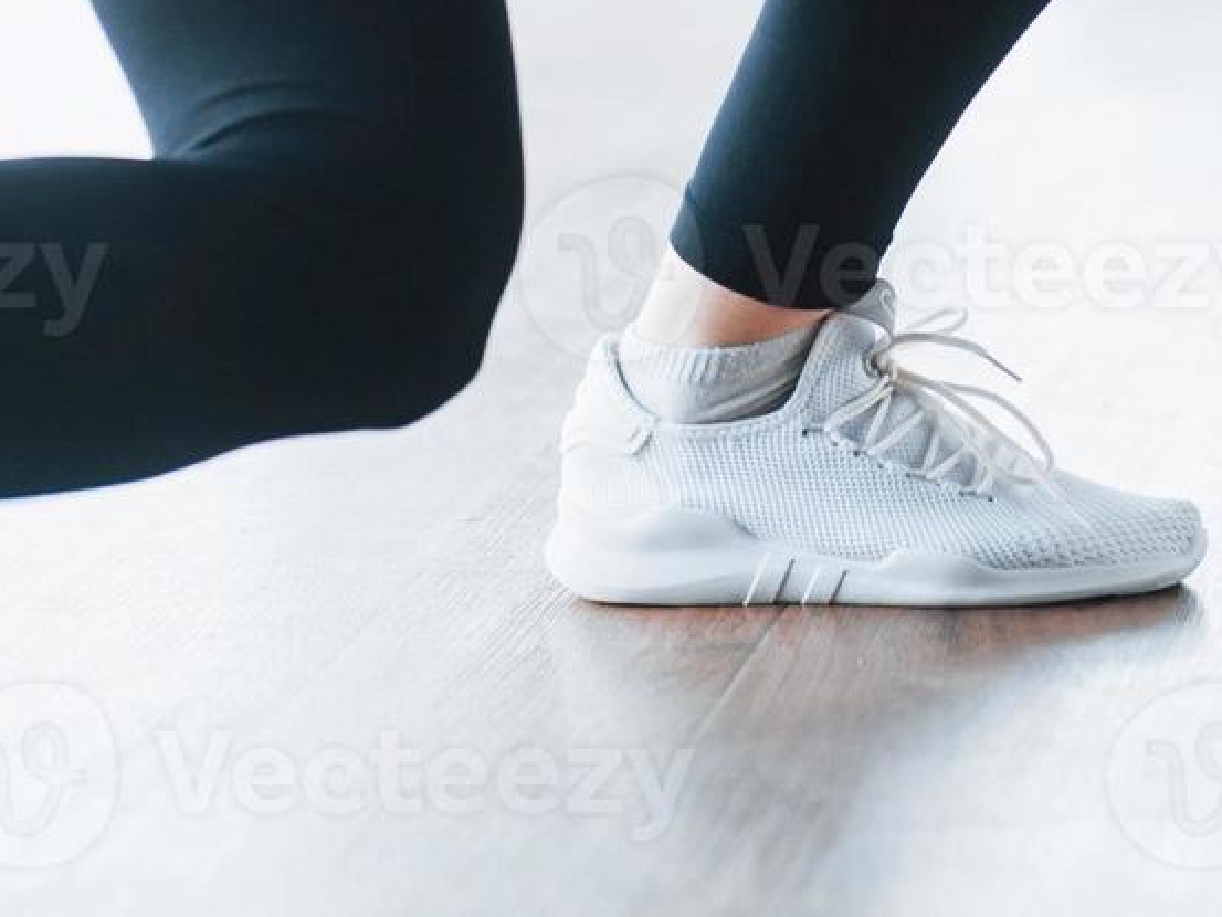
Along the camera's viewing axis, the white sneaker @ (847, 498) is 2.0 meters out.
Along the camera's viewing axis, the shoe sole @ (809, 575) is 2.0 meters out.
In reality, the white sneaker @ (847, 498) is 0.1 meters wide.
